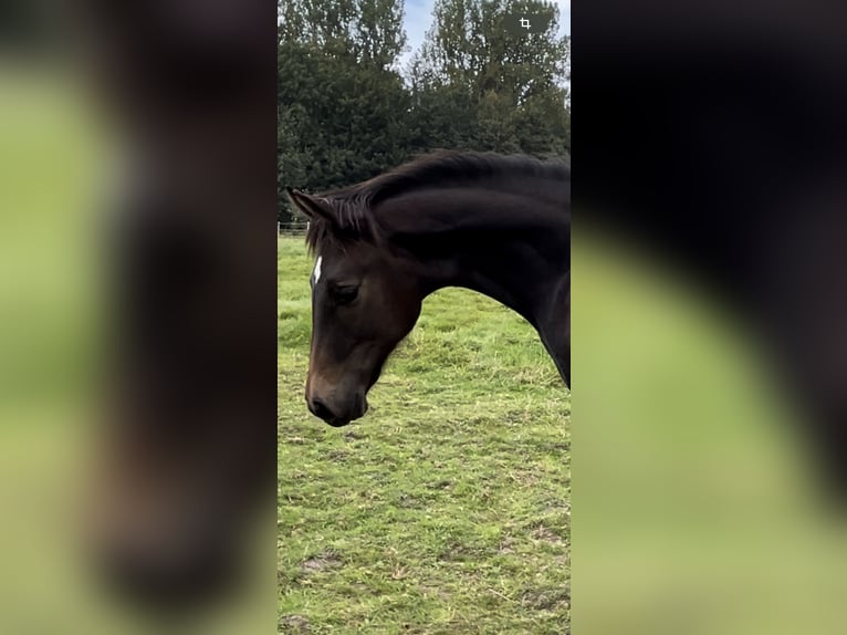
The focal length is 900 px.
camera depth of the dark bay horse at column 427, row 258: 233.7 cm.
